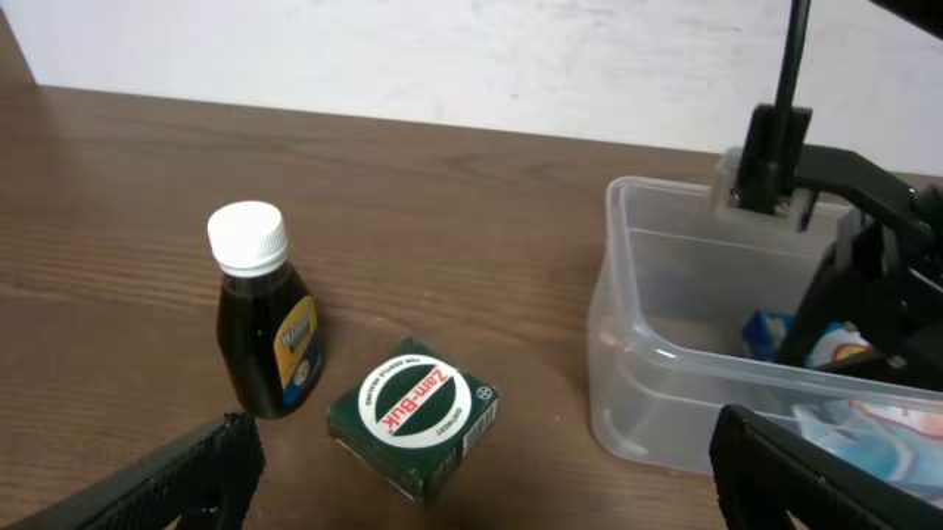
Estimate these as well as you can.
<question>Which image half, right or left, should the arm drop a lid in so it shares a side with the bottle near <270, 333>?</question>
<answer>Left.</answer>
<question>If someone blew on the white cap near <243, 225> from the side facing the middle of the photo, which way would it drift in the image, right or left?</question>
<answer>Left.</answer>
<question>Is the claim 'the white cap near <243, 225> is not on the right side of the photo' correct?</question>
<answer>Yes.</answer>
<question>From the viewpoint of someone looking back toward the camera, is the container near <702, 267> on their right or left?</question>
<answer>Left.</answer>
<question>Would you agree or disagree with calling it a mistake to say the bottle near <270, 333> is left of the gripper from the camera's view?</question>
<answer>Disagree.</answer>
